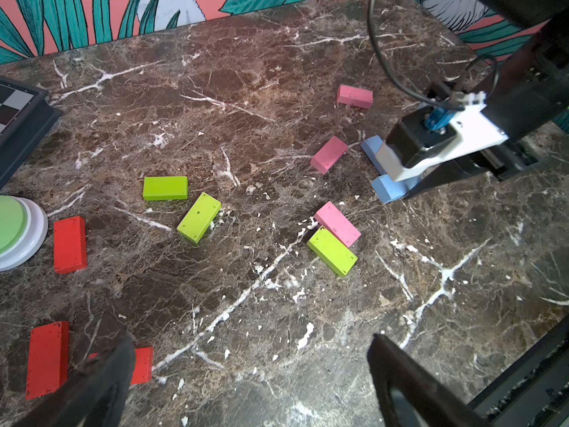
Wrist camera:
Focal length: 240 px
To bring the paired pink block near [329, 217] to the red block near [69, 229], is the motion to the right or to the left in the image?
left
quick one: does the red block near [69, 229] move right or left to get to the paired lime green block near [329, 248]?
right
